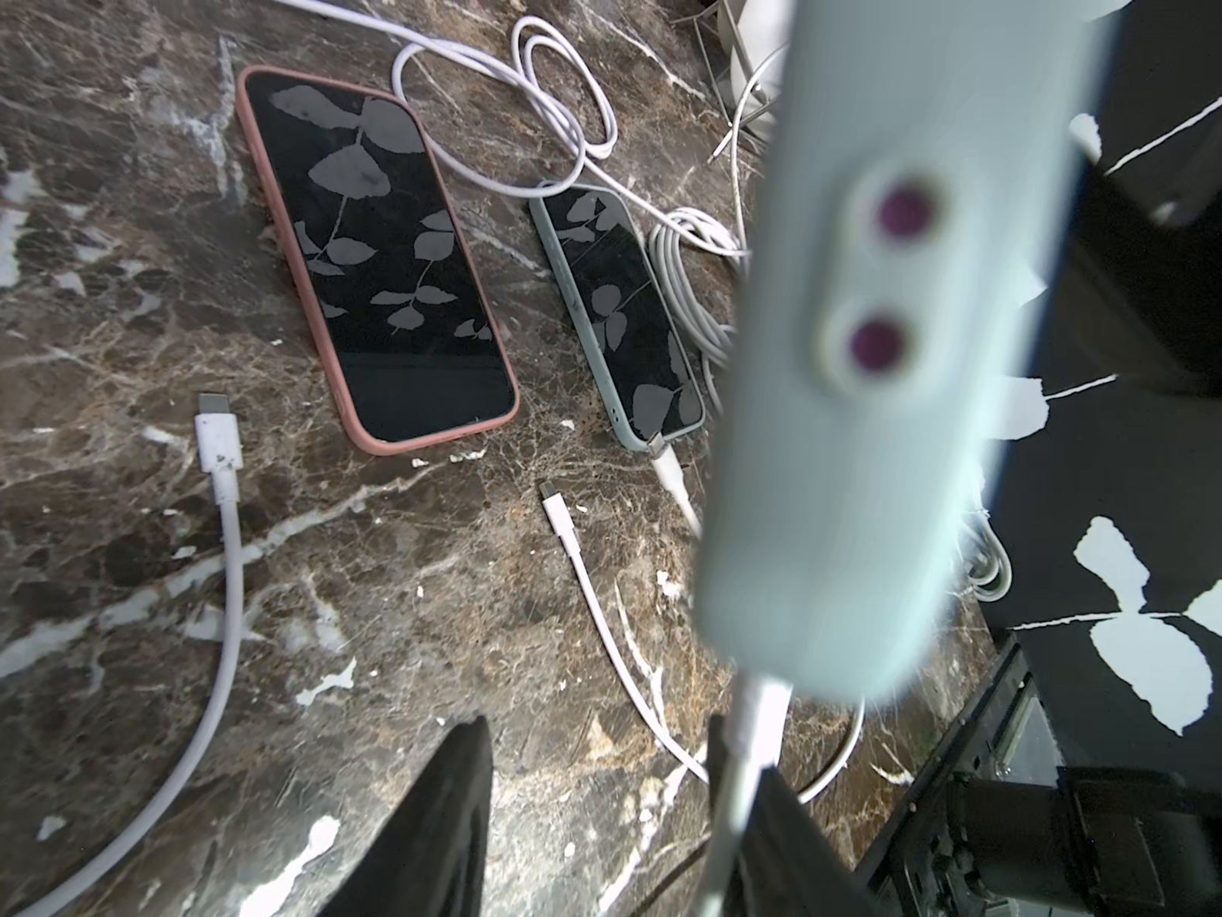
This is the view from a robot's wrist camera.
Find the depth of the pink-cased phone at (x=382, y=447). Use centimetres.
18.8 centimetres.
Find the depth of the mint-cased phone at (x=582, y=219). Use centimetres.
29.7 centimetres.
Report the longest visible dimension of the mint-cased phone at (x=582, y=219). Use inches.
5.8 inches.
